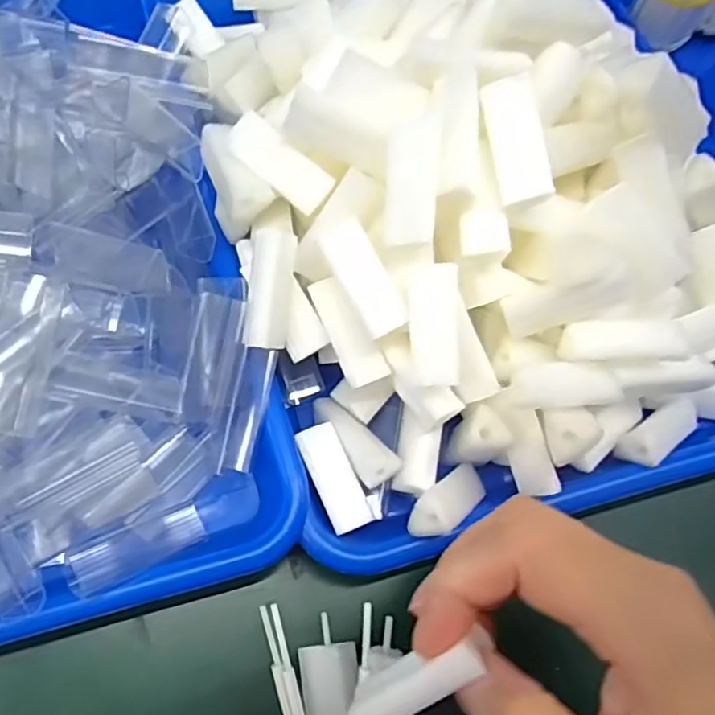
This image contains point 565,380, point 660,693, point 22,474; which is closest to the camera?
point 660,693

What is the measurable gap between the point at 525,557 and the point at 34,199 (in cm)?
24.3

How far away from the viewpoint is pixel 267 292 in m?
0.247

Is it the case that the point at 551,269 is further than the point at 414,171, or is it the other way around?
the point at 551,269

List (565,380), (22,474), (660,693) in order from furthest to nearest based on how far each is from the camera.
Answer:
(565,380) → (22,474) → (660,693)

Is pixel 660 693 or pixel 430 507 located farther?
pixel 430 507

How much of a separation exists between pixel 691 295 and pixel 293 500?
0.655 ft

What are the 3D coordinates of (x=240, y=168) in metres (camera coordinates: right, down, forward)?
(-0.049, -0.076, 0.258)

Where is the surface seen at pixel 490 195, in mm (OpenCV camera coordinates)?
(48, -60, 253)

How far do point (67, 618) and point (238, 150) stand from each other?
196 mm

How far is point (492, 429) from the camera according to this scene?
25.9 centimetres

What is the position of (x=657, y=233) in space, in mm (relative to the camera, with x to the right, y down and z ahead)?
(113, -46, 265)

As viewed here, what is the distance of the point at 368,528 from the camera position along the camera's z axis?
10.15 inches

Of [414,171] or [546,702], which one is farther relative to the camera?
[414,171]

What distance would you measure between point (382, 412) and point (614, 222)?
11.9cm

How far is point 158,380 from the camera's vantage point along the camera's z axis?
26.2 cm

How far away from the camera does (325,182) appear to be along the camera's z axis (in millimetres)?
263

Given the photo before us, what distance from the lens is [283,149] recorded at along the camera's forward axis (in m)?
0.260

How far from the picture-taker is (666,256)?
0.270 m

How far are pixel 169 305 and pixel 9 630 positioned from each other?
14.2 centimetres

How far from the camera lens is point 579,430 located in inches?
9.83

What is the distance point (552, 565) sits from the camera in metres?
0.179

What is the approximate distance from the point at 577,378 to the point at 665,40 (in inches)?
9.63
